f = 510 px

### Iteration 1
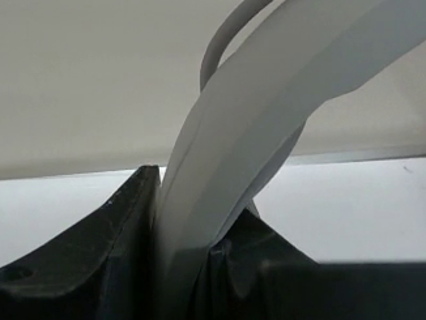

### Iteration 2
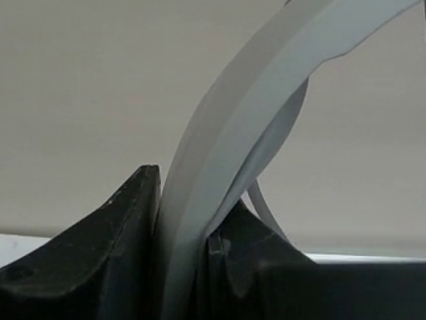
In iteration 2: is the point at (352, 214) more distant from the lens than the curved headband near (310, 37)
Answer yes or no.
Yes

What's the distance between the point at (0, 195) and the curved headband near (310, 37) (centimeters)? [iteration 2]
67.4cm

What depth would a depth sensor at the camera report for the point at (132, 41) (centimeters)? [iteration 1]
54.4cm

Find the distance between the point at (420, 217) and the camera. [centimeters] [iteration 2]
72.0cm

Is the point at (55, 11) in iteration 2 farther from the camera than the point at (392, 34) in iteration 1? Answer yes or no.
Yes

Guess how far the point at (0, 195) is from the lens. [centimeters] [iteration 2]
68.6cm

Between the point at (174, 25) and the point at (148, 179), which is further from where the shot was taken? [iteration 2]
The point at (174, 25)

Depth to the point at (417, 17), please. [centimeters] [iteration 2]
46.8cm

